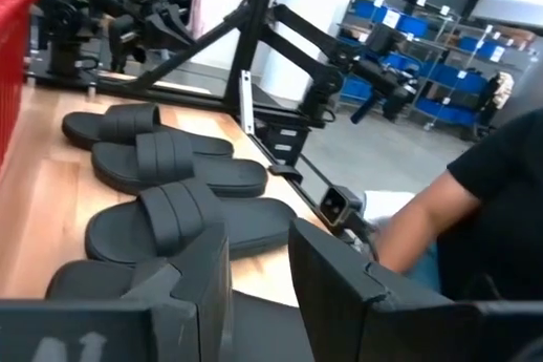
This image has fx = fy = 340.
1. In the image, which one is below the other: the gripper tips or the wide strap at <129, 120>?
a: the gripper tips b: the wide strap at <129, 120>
a
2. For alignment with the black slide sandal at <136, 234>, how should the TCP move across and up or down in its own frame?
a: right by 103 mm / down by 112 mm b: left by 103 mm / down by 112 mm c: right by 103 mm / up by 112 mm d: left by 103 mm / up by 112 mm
b
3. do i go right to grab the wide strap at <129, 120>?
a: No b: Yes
a
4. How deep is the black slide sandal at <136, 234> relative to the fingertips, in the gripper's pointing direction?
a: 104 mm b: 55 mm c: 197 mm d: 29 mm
c
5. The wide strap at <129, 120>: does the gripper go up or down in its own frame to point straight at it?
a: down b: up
a
